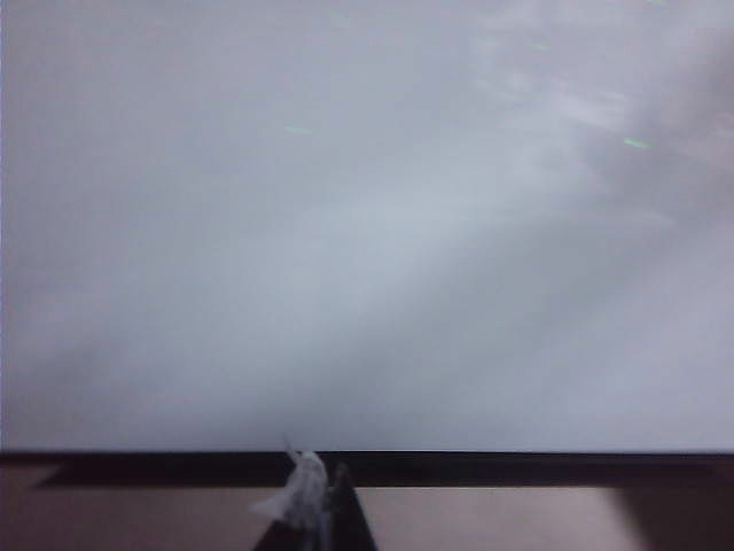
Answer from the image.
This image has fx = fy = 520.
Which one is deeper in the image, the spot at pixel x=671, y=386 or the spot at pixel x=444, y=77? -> The spot at pixel x=671, y=386.
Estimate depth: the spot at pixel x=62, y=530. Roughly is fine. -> 15 in.
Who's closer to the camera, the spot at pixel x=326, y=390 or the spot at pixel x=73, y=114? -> The spot at pixel x=73, y=114.
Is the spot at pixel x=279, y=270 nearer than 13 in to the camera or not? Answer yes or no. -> No.
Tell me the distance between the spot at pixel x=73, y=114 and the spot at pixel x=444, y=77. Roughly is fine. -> 10 in.
